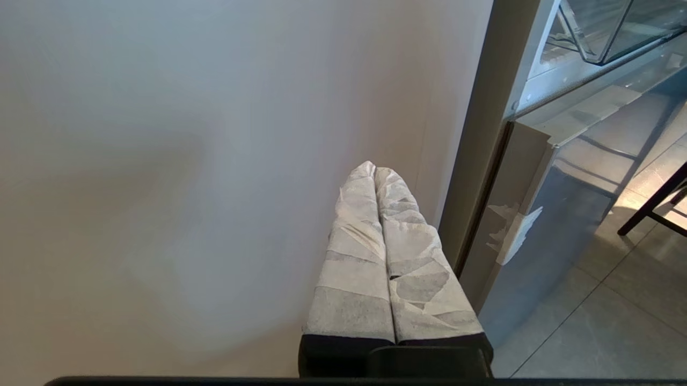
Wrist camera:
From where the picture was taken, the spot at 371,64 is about 26 cm away.
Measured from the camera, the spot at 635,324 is 102 cm away.
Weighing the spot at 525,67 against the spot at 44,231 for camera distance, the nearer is the spot at 44,231.
